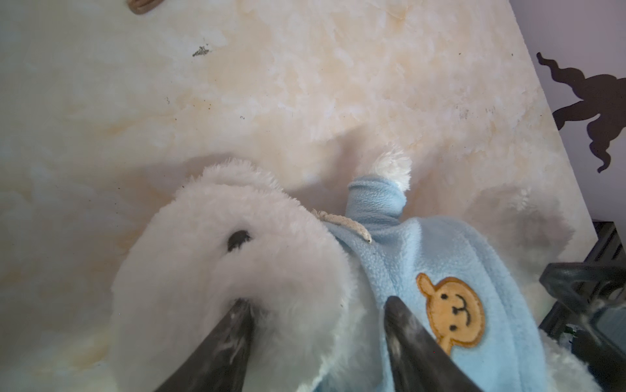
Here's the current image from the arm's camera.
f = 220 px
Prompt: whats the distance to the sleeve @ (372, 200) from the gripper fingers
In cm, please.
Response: around 9.6 cm

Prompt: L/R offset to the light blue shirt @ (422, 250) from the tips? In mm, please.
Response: right: 66 mm

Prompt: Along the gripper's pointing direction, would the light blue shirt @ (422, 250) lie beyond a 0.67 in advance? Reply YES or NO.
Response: YES

